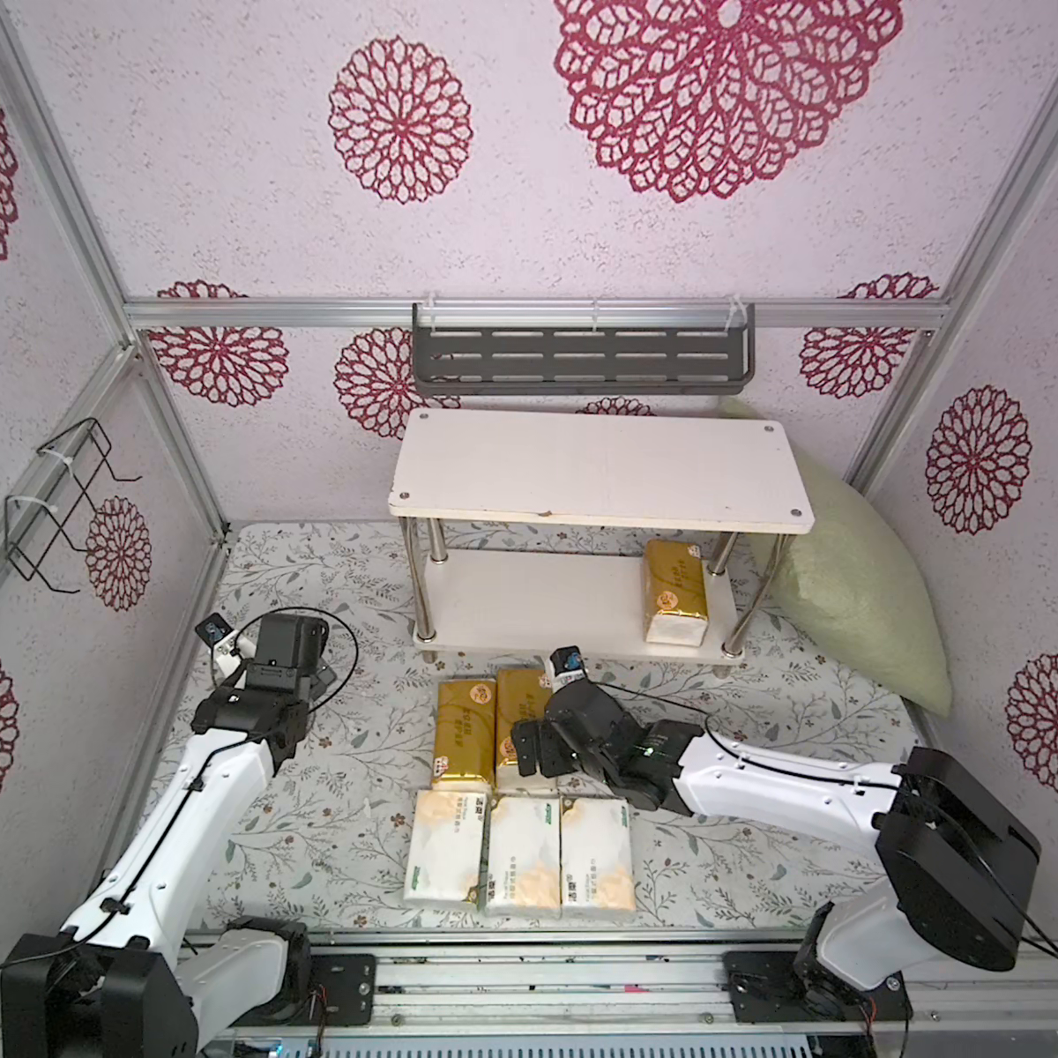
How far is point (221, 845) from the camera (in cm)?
50.1
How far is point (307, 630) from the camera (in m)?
0.654
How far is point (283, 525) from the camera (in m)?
1.247
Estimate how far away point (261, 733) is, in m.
0.548
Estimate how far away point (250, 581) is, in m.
1.161
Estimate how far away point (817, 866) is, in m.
0.849
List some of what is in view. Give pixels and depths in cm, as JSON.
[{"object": "white two-tier shelf", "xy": [740, 472], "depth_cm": 81.3}]
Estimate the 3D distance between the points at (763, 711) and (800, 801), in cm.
49.8
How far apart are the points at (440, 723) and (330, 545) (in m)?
0.467
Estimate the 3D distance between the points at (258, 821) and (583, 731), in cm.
49.8
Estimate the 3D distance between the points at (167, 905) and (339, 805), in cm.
47.5
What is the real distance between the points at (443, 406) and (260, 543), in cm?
43.1
